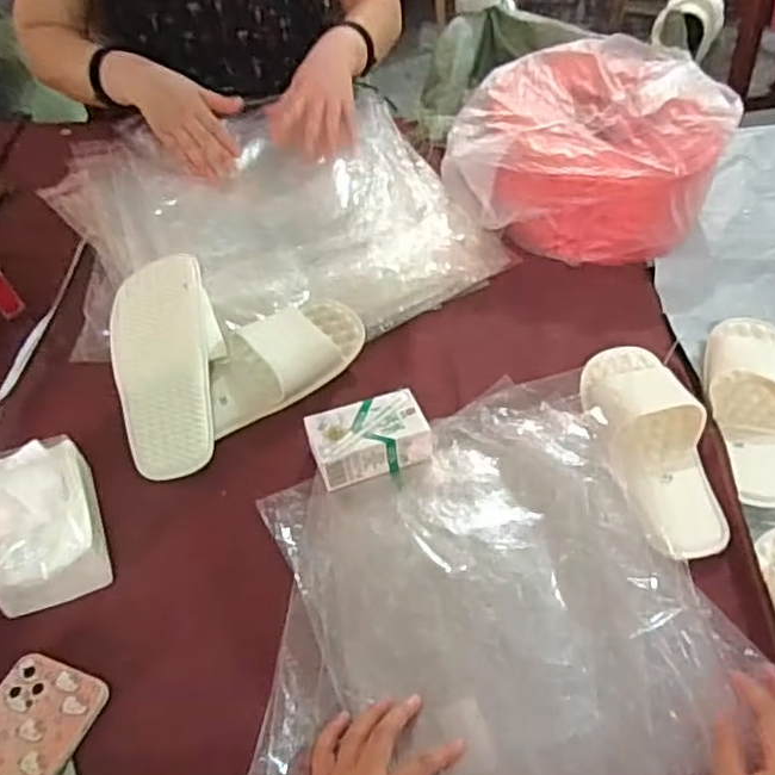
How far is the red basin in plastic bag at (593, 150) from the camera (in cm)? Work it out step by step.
Edge pixels: (446, 141), (731, 141)
True span ≈ 34.5 cm
Apparent span = 731 − 446 = 285 px
Focal length ≈ 700 px
Depth = focal length × true span / apparent span = 700 × 34.5 / 285 = 84.7 cm
